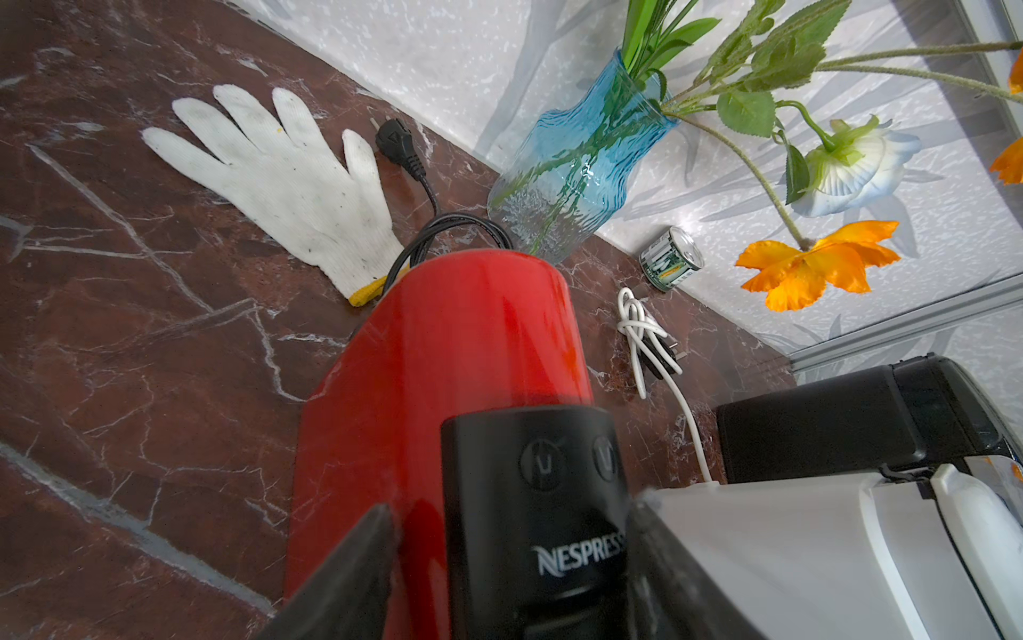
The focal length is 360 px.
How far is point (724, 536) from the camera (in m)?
0.280
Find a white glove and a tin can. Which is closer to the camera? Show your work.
White glove: at (317, 207), depth ≈ 30.4 cm
Tin can: at (673, 258), depth ≈ 53.9 cm
Compare the depths: 30.4 < 53.9
Closer: white glove
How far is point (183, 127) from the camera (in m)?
0.278
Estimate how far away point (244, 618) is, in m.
0.192
